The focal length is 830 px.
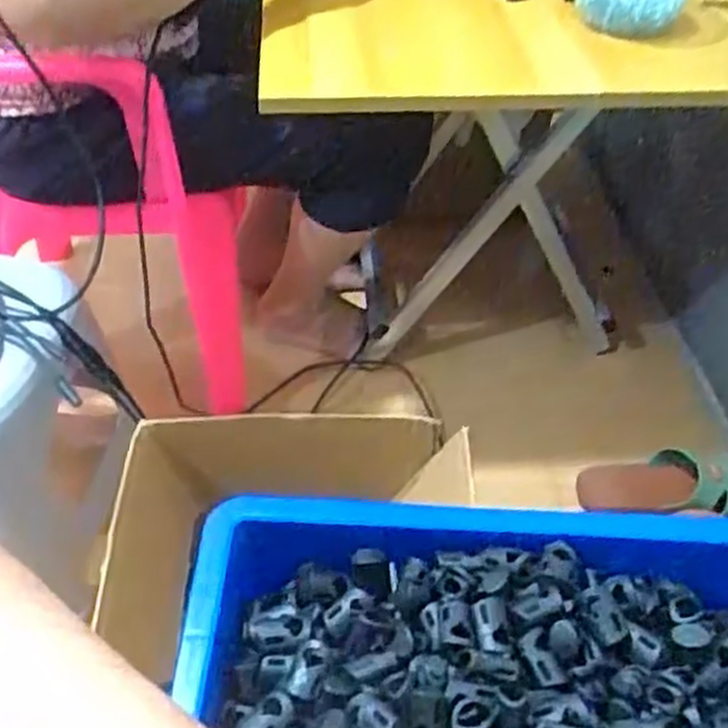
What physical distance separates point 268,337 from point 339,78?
42.3cm

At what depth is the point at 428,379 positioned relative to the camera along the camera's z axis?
1280mm

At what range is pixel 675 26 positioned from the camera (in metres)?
0.82

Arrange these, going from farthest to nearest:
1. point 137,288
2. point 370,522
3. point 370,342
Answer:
point 137,288 > point 370,342 > point 370,522

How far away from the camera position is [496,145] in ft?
4.04

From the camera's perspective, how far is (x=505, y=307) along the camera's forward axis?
1.24 meters

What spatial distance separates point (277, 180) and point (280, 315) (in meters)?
0.29

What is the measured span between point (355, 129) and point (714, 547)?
620mm

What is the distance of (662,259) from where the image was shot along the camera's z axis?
3.662 feet

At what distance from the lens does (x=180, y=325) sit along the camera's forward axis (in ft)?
3.94

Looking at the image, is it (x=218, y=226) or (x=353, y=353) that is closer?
(x=218, y=226)

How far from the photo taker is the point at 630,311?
1173mm

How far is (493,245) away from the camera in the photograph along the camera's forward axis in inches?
46.49

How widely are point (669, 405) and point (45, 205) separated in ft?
2.82

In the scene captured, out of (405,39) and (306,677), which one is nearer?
(306,677)

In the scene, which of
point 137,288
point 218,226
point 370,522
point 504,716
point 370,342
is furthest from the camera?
point 137,288

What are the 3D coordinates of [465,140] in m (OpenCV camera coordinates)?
(0.152, -0.335, 1.237)

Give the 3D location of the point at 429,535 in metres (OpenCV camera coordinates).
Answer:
(0.026, 0.068, 0.334)

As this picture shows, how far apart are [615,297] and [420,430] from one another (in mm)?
504

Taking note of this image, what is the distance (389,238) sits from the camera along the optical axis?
1.41 meters

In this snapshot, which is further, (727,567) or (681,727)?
(727,567)

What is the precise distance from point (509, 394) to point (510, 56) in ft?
1.63

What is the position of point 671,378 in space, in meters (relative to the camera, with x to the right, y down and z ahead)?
(0.426, 0.019, 1.176)
